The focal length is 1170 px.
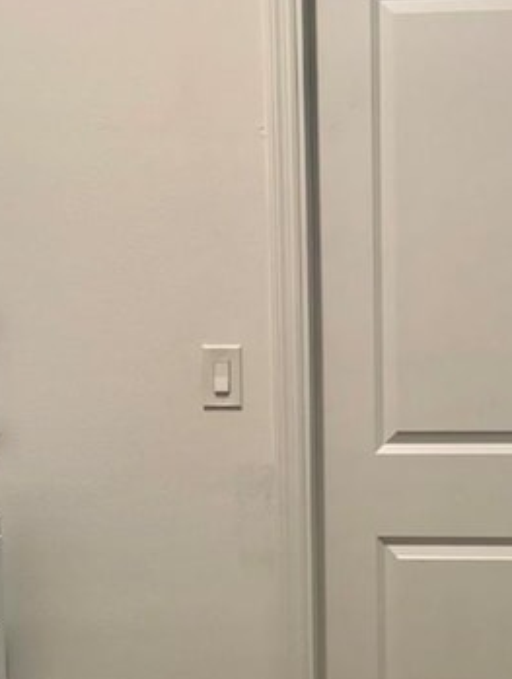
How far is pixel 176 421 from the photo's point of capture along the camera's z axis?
2.34 m

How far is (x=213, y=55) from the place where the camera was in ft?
7.51

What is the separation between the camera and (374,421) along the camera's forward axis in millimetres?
2332

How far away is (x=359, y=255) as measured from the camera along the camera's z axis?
2.32 metres

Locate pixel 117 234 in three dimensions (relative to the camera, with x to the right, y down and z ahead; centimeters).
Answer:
(-27, -20, 234)

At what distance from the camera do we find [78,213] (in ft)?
7.72

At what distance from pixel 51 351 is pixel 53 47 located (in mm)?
588

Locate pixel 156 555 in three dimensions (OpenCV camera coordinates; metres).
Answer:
(-0.20, 0.43, 2.36)

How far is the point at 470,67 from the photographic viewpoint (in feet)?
7.43

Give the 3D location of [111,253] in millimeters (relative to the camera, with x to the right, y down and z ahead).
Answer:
(-279, -166, 2349)

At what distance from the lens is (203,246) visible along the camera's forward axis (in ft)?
7.61

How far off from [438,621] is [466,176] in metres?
0.89

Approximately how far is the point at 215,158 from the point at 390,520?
0.79 m

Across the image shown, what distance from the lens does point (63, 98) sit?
7.70ft

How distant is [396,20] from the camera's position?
2.30 metres

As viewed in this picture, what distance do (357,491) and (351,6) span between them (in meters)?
0.95

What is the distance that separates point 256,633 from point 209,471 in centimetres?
34

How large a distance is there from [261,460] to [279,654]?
0.39m
